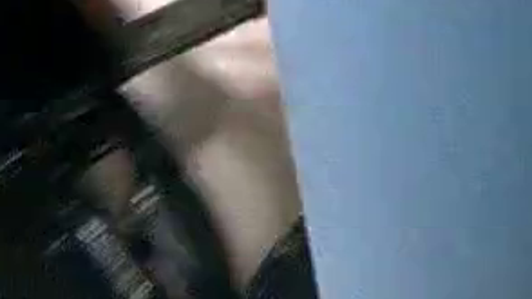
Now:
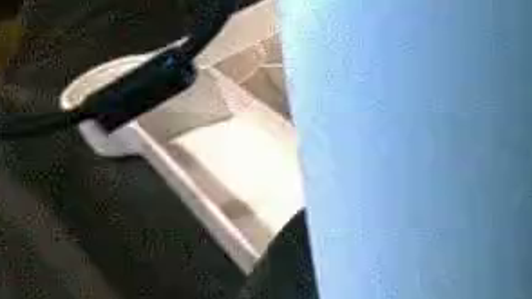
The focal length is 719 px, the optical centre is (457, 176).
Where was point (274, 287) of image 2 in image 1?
on the gripper
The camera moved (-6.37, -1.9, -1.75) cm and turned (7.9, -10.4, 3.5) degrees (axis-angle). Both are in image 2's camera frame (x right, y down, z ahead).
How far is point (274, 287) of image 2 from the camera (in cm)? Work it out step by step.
In image 1: it moves with the camera, so can't triangulate
Depth ≈ 7.4 cm
